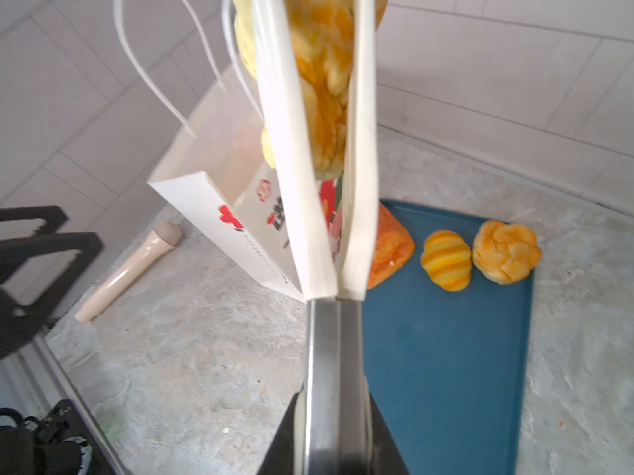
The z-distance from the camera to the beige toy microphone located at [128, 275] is 53.0 cm.
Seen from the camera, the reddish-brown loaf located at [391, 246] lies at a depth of 41.4 cm.
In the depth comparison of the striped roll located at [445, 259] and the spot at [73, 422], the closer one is the striped roll located at [445, 259].
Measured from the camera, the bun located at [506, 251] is 36.2 cm away.
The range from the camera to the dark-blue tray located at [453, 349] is 35.6 cm.
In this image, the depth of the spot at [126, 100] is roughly 57.0 cm.
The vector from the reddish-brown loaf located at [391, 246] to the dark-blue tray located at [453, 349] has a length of 16.1 cm.
